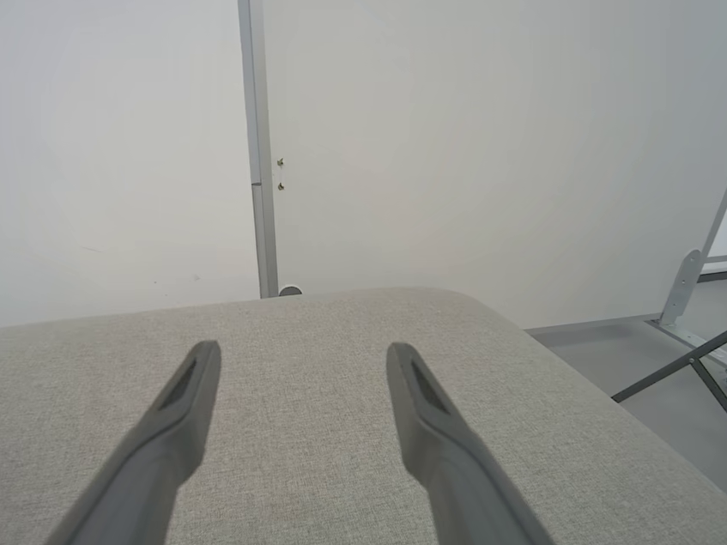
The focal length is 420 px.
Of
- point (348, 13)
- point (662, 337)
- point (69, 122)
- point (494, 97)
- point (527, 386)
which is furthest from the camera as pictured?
point (662, 337)

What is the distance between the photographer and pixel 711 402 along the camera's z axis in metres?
0.896

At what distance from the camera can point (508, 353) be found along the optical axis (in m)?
0.404

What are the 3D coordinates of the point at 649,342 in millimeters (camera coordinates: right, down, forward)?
(703, 176, 1131)

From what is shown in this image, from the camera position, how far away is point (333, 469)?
9.58 inches

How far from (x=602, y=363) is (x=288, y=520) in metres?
1.008

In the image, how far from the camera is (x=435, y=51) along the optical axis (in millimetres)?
720

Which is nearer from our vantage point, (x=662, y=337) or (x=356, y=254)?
(x=356, y=254)

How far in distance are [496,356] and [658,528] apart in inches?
6.81

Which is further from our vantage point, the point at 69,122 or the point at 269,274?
the point at 269,274

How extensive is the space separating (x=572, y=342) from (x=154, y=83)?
3.492 feet

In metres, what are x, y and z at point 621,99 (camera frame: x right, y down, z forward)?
(0.464, -0.311, 0.859)

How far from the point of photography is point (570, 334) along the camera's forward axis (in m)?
1.148

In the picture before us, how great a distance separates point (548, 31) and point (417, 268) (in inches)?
17.36

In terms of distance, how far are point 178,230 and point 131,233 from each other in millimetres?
67

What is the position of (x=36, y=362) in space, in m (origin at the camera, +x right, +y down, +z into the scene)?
(-0.275, 0.074, 0.313)

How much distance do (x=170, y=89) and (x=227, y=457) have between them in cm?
50.2

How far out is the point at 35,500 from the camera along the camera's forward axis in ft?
0.644

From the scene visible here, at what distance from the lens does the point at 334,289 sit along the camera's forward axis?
81.6 cm

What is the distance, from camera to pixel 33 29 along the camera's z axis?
1.552 feet

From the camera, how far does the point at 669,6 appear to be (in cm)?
81.9

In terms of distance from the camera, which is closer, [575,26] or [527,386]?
[527,386]

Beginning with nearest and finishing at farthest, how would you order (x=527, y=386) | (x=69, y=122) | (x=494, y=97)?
(x=527, y=386)
(x=69, y=122)
(x=494, y=97)
